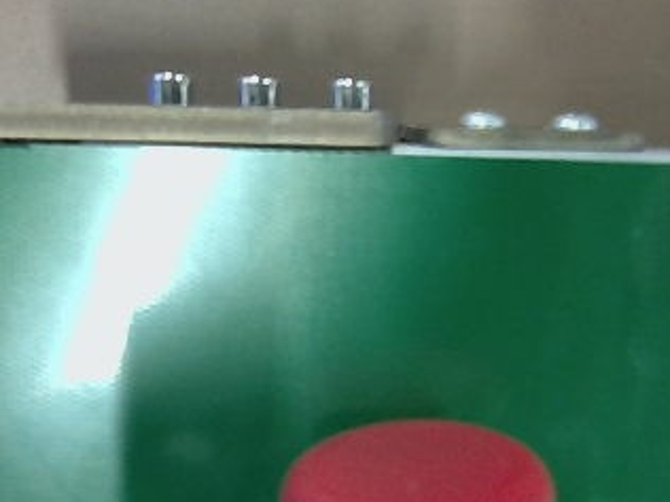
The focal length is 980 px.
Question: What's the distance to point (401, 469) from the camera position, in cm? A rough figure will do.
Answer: 14 cm.

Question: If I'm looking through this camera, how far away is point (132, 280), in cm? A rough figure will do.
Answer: 16 cm.

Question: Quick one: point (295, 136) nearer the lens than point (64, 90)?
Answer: Yes.

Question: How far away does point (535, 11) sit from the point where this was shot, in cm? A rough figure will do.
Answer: 22 cm.

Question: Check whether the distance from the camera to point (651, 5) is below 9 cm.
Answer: No.

